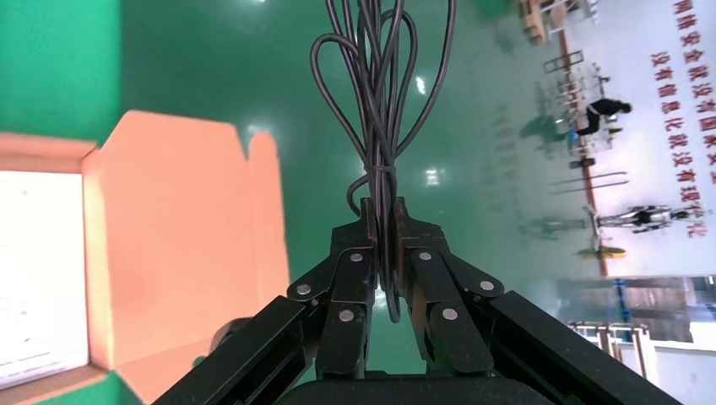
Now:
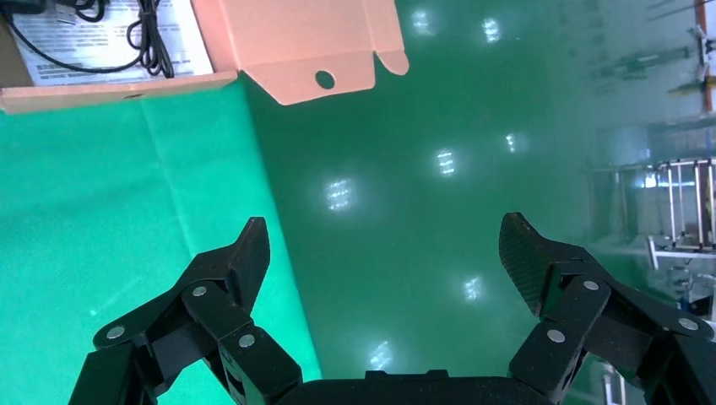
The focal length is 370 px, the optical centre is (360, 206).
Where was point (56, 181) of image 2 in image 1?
out of view
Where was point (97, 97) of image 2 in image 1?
out of view
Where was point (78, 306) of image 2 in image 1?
out of view
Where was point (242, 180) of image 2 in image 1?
out of view
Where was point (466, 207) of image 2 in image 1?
out of view
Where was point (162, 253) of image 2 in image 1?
out of view
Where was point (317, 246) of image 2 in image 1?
out of view
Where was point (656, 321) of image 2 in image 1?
on the gripper
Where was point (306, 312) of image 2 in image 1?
out of view
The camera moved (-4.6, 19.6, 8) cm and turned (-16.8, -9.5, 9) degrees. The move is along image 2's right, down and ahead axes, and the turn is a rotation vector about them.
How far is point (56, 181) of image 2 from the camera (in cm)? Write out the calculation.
Match in image 1: out of view, so can't triangulate
Estimated depth ≈ 31.0 cm
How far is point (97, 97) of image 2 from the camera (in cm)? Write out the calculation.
Match in image 1: out of view, so can't triangulate
Estimated depth ≈ 31.1 cm
